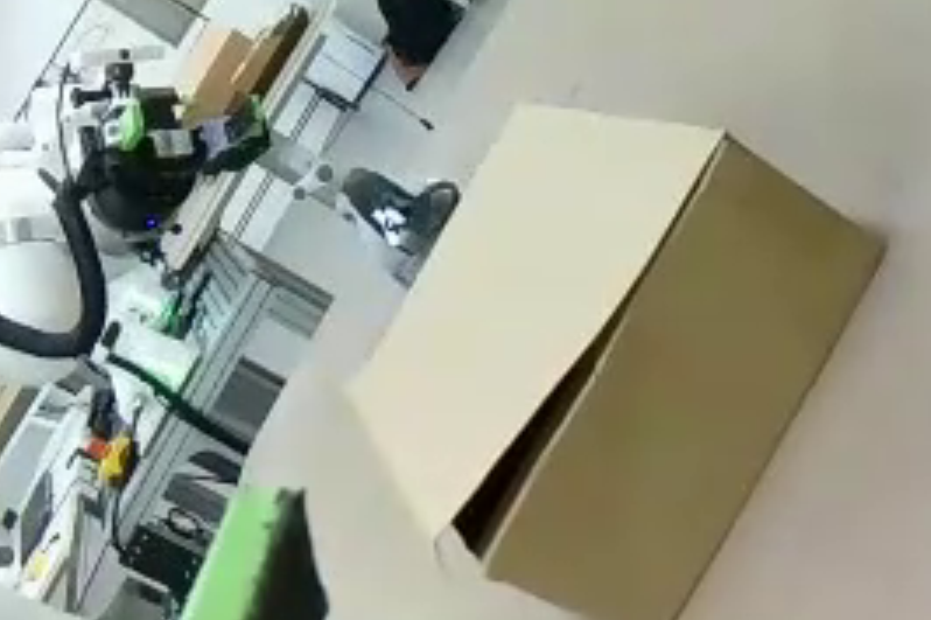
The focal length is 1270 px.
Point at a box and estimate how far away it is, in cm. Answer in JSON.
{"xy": [631, 302], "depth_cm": 44.6}
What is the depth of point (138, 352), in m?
2.388
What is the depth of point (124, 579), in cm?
220.7
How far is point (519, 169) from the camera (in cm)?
62.4
